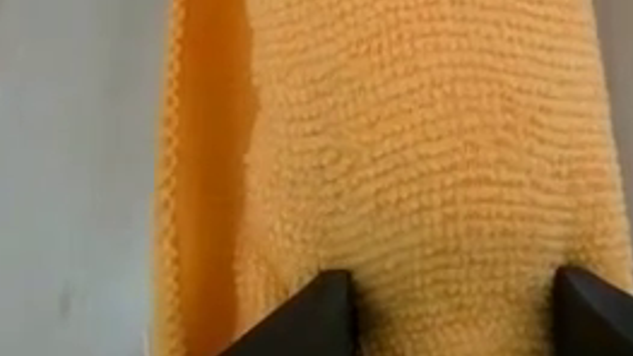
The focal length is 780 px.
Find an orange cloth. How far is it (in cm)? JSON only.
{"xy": [391, 152], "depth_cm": 9.6}
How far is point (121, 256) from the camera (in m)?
0.120
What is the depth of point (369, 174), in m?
0.097
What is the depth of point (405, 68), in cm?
9.8
